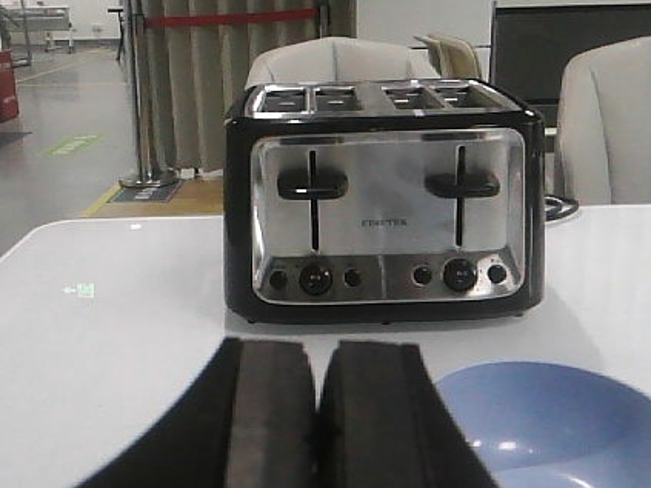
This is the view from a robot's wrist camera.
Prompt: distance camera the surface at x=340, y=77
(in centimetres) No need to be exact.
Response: 160

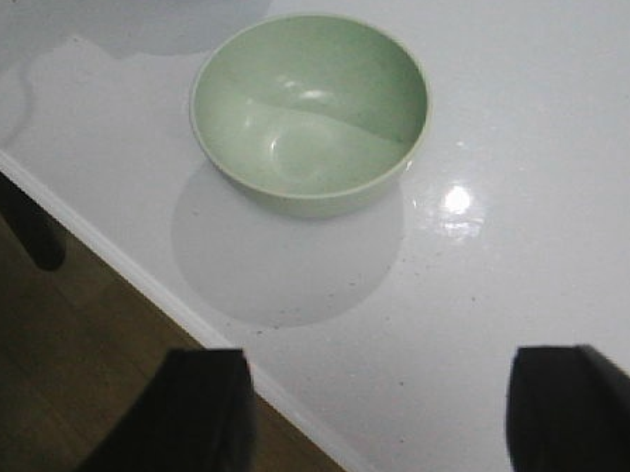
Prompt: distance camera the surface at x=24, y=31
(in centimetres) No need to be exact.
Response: 49

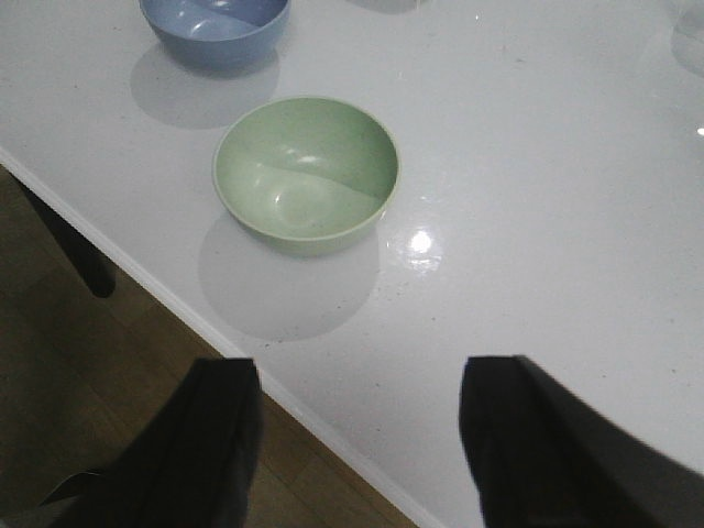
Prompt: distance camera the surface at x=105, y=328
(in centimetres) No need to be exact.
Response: 119

